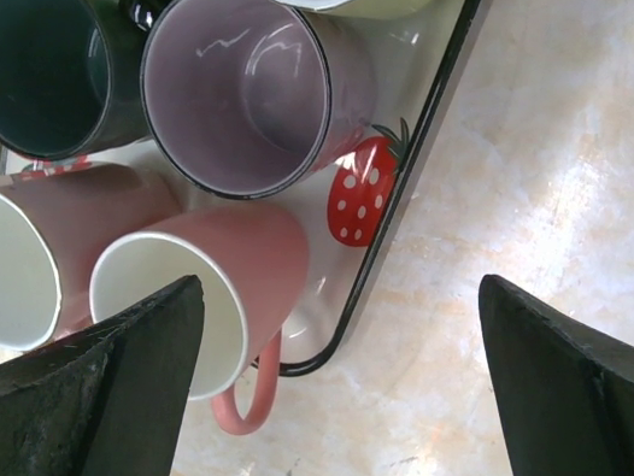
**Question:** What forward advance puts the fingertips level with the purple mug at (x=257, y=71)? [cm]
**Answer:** About 16.6 cm

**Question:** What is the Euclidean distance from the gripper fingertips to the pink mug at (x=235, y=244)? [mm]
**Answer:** About 104 mm

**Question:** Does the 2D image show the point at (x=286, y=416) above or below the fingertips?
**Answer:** Below

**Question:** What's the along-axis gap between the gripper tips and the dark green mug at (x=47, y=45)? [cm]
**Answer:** About 17.0 cm

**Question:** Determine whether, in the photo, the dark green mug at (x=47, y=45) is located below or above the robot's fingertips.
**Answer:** Above

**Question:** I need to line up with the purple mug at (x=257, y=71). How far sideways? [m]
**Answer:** 0.050 m to the left

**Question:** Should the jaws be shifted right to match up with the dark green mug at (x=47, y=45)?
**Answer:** Nope

